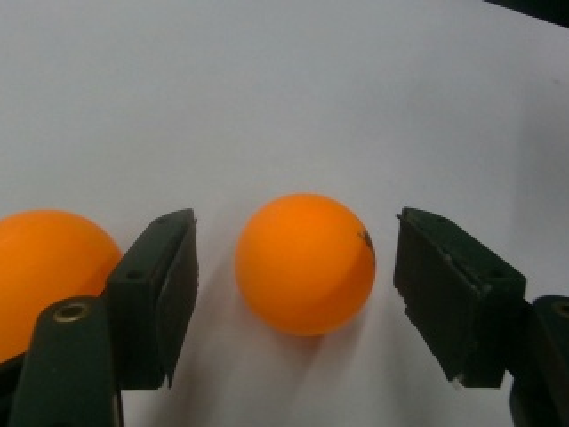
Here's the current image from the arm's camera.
### Pixel (511,75) or pixel (553,285), farther from camera?
Pixel (511,75).

### Depth estimate for pixel (228,139), please. I need it in cm.
About 16.6 centimeters.

### Pixel (285,88) from pixel (553,285), distance? I need it in cm.
About 14.3 centimeters.

### How far is pixel (230,408) from pixel (82,96)? I need it in cm.
About 14.4 centimeters.

### What is the distance between the camera and pixel (82,96)? I need it in cm.
About 16.6 centimeters.

